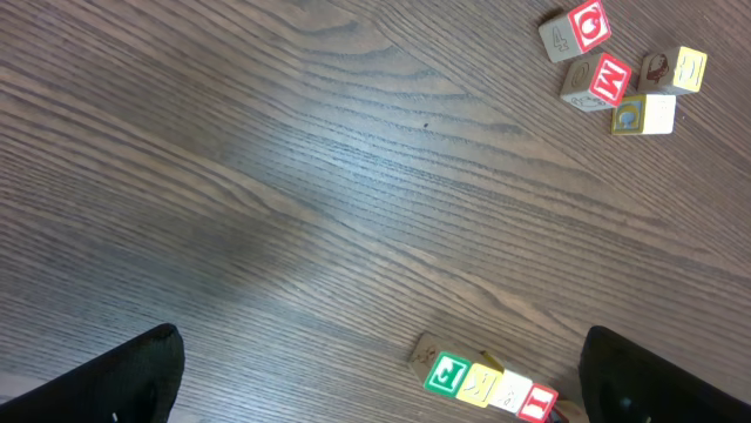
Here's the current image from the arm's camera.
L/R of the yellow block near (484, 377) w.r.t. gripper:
right
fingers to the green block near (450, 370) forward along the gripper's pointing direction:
12 cm
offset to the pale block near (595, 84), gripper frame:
16 cm to the right / 4 cm up / 22 cm forward
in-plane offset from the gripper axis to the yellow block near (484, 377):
8 cm to the right / 16 cm down
